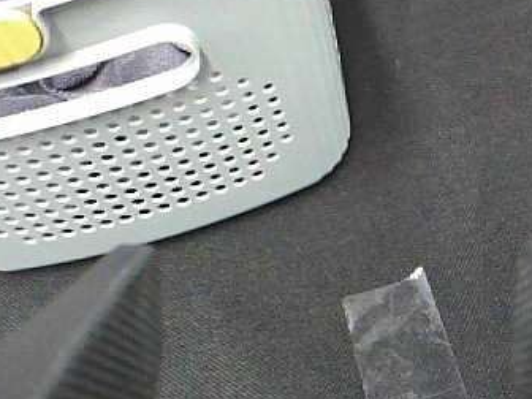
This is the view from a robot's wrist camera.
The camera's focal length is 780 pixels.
For the grey perforated plastic basket @ (149,167) to come late in a sideways sweep across the picture, which side should the sweep start on, right or left?
1) right
2) left
1)
To get the grey perforated plastic basket @ (149,167) centred in the shot as soon as possible, should the camera turn left or right?
1) left
2) right
1)
